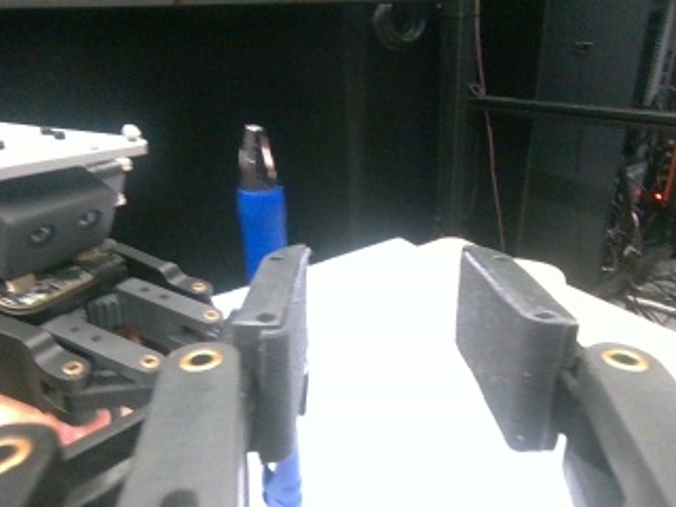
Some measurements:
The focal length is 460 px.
Which is further into the scene, the pen located at (260, 212) or the surface at (176, 303)?
Answer:
The surface at (176, 303)
I'd like to know which is nearer the camera: the surface at (674, 32) or the surface at (34, 301).
Answer:
The surface at (34, 301)
How far does the camera sit from the surface at (647, 305)? Roughly is fine. Write numbers in words.
Answer:
One hundred sixty-six centimetres
For this image, determine the depth of the surface at (478, 459). Roughly is fine. Write numbers in words.
Answer:
Thirty-one centimetres
In this picture, how far from the camera is the surface at (552, 96)? Roughly is fine. Write numbers in words.
Answer:
One hundred thirty-three centimetres
